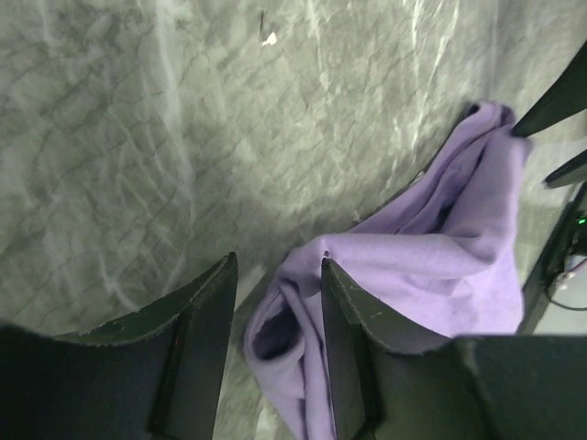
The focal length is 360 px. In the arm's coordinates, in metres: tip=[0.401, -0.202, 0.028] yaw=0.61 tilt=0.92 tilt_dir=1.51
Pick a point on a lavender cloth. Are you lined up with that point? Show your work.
Lavender cloth: pixel (433, 254)
Going straight down, the gripper lands at: (255, 255)
Gap right in the picture ~ 0.075 m
Gap up in the picture ~ -0.003 m
Picture right, in the arm's axes = (cos(yaw), sin(yaw)) = (cos(0.61), sin(0.61)) = (0.820, 0.573)
Picture up, in the arm's axes = (-sin(yaw), cos(yaw)) = (-0.573, 0.820)
Move = gap right * picture right + gap up * picture up = 0.075 * (0.820, 0.573) + (-0.003) * (-0.573, 0.820) = (0.063, 0.041) m
New position = tip + move = (0.401, -0.202) + (0.063, 0.041) = (0.464, -0.161) m
Length of the move = sqrt(0.063**2 + 0.041**2) = 0.075 m
Lined up (within 0.02 m)? 0.075 >= 0.02, so no
